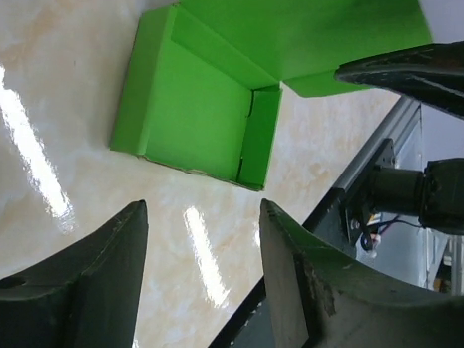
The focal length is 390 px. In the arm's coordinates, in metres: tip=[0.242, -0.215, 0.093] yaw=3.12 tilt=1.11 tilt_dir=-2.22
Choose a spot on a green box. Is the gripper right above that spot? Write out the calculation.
Green box: at (288, 8)
Going straight down, the gripper lands at: (82, 191)
Gap right in the image ≈ 0.072 m
Gap up in the image ≈ 0.095 m
Image right, in the arm's axes = (cos(yaw), sin(yaw)) = (cos(3.12), sin(3.12)) = (-1.000, 0.022)
Image up, in the arm's axes = (-sin(yaw), cos(yaw)) = (-0.022, -1.000)
Move = gap right × image right + gap up × image up = 0.072 × (-1.000, 0.022) + 0.095 × (-0.022, -1.000) = (-0.074, -0.093) m
New position = tip + move = (0.242, -0.215) + (-0.074, -0.093) = (0.168, -0.308) m
Distance to move = √((-0.074)² + (-0.093)²) = 0.119 m
Lined up (within 0.02 m)? 0.119 ≥ 0.02, so no
